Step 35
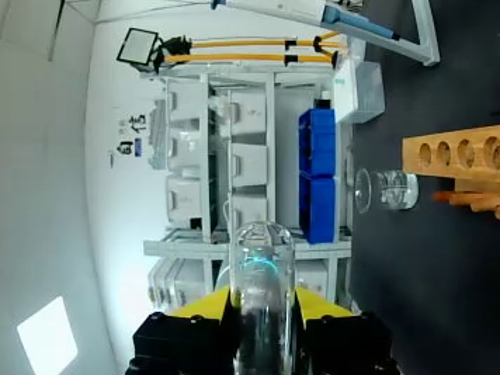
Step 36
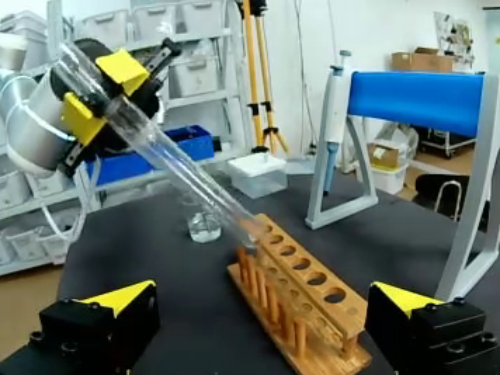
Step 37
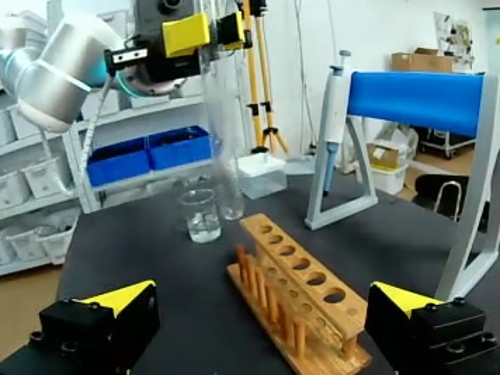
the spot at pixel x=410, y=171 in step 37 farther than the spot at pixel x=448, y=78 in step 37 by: 8 ft
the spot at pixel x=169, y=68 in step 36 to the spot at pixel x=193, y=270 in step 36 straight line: 5 ft
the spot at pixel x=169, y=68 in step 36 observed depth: 6 ft
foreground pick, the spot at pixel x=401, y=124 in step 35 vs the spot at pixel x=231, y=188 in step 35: The spot at pixel x=401, y=124 in step 35
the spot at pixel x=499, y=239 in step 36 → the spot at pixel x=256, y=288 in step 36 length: 1 ft
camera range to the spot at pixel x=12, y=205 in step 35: 5 ft
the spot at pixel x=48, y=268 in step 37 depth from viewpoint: 6 ft
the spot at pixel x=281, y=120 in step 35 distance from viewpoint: 8 ft
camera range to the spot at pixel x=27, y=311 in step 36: 4 ft
